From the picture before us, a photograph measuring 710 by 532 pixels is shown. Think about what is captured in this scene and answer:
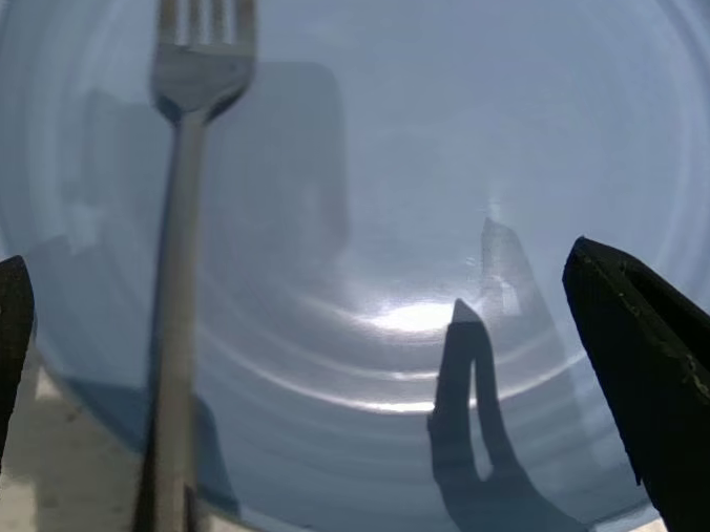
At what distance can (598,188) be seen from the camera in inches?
6.60

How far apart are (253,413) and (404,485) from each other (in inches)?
1.33

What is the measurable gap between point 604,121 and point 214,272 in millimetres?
96

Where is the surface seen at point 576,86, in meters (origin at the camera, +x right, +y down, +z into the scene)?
(0.049, -0.041, 0.171)

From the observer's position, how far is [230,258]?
14.9cm

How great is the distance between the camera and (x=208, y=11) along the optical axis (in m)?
0.159

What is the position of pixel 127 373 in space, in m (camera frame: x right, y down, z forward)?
(-0.048, 0.023, 0.137)

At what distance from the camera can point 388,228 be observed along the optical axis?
6.25 inches

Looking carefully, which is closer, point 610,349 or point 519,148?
point 610,349

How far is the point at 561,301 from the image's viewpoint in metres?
0.159

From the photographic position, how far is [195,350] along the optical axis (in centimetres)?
14.1

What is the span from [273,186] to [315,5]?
0.045m

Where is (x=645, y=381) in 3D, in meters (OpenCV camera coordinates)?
(0.044, 0.018, 0.113)

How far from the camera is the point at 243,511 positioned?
0.411 ft

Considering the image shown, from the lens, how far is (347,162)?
0.525ft

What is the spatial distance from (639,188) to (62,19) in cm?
13.6

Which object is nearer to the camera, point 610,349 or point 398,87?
point 610,349

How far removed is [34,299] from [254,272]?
4.8 centimetres

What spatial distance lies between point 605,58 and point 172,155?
0.337 feet

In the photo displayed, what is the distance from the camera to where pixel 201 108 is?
15.5 cm
